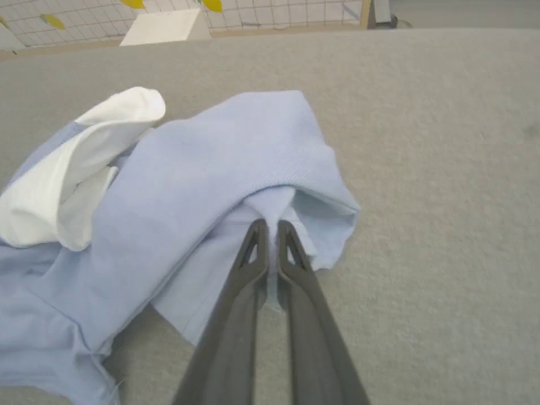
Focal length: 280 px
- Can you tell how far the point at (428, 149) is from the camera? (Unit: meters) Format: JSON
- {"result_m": 0.230}
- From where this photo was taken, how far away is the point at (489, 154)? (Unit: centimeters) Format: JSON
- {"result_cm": 22.1}
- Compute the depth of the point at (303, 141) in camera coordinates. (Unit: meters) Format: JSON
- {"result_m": 0.149}
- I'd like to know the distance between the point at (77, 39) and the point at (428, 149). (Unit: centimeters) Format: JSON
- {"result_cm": 122.2}
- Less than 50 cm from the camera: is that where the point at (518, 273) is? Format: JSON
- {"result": true}
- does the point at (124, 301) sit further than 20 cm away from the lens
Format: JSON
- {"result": false}
